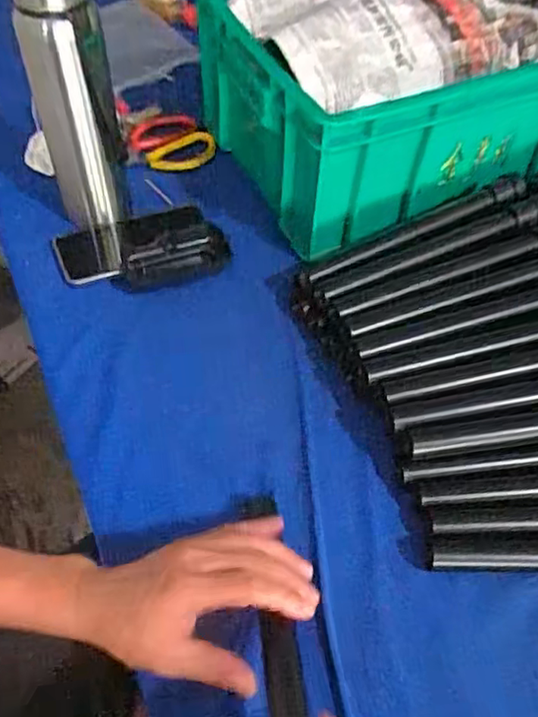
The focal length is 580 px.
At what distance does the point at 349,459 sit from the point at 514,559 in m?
0.149

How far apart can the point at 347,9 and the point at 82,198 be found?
1.005ft

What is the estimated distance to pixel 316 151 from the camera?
59.7 cm

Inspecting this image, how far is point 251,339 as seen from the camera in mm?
586

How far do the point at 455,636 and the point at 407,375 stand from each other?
0.711 feet

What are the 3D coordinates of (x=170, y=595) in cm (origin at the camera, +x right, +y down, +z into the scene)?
(-6.1, 14.6, 32.1)

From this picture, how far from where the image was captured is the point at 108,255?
2.297ft

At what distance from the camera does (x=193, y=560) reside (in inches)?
13.47

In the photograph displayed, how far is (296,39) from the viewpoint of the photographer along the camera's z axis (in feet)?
2.076

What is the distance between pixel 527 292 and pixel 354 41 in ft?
0.919

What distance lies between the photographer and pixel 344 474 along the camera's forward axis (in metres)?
0.477

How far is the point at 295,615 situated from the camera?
32.7 cm

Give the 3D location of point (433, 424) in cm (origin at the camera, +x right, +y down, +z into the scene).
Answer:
(13.1, 6.3, 47.6)

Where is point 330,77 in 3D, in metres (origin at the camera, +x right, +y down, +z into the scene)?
(0.051, -0.229, 0.617)

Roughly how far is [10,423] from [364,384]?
1.145 meters

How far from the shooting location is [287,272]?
621 mm

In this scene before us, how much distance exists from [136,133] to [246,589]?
62.0 cm

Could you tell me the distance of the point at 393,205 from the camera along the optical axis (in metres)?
0.680
